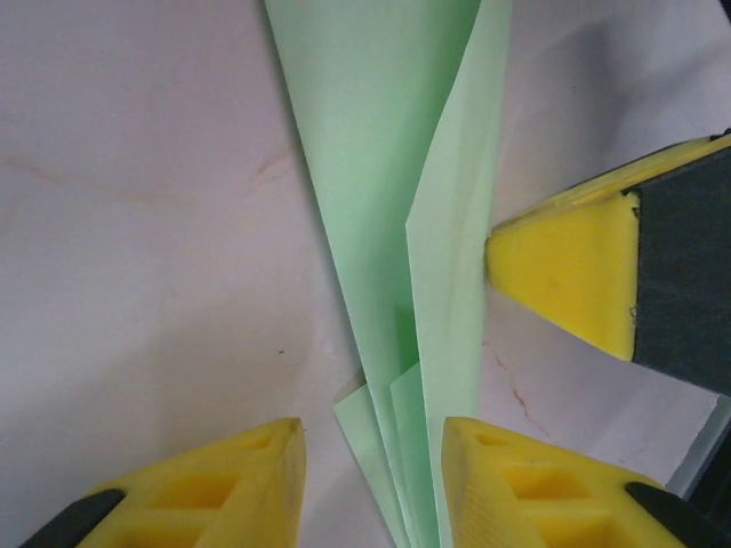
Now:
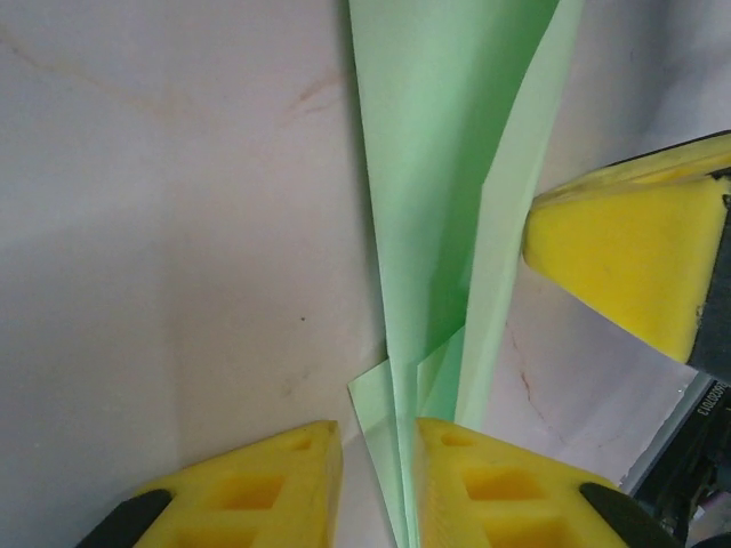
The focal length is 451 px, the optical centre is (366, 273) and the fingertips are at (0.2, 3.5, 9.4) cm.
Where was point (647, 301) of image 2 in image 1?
[587, 310]
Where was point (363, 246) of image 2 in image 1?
[330, 283]
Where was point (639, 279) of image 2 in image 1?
[577, 290]
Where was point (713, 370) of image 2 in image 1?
[657, 365]
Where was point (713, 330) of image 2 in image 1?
[649, 328]
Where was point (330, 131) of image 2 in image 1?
[287, 194]
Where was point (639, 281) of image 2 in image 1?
[577, 292]
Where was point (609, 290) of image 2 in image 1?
[556, 304]
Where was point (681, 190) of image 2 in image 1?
[598, 207]
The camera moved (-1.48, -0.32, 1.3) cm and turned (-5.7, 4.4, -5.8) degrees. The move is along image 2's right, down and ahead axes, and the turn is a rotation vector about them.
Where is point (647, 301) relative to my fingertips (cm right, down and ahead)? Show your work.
Match in image 1: (587, 310)
Lens distortion: small
Without the rotation = (587, 310) rotated by (5.7, -4.4, 5.8) degrees = (542, 284)
Disparity in x = 542 - 647 = -105 px
Pixels from centre = 542 - 366 = 176 px
Depth = (focal length * move right - pixels from centre * move ahead) / disparity = (451 * (-1.48) - 176 * 1.3) / (-105) = (-667.48 - 228.8) / (-105) = -896.28 / (-105) = 8.5 cm
Right of the camera = (x - centre x) * depth / focal length = (647 - 366) * 8.5 / 451 = 5.3 cm
Down from the camera = (y - centre y) * depth / focal length = (301 - 273) * 8.5 / 451 = 0.5 cm
From the fingertips = (right, down, depth) - fingertips = (5.3, 0.5, 8.5) - (0.2, 3.5, 9.4) = (5.1, -3.0, -0.9) cm
Between the fingers? no
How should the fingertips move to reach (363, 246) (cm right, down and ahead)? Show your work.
Match in image 1: (330, 283)
Lens distortion: small
Without the rotation = (330, 283) rotated by (5.7, -4.4, 5.8) degrees = (296, 232)
Disparity in x = 296 - 363 = -67 px
Pixels from centre = 296 - 366 = -70 px
Depth = (focal length * move right - pixels from centre * move ahead) / disparity = (451 * (-1.48) - (-70) * 1.3) / (-67) = (-667.48 - (-91)) / (-67) = -576.48 / (-67) = 8.6 cm
Right of the camera = (x - centre x) * depth / focal length = (363 - 366) * 8.6 / 451 = -0.1 cm
Down from the camera = (y - centre y) * depth / focal length = (246 - 273) * 8.6 / 451 = -0.5 cm
From the fingertips = (right, down, depth) - fingertips = (-0.1, -0.5, 8.6) - (0.2, 3.5, 9.4) = (-0.3, -4.0, -0.8) cm
Between the fingers? no
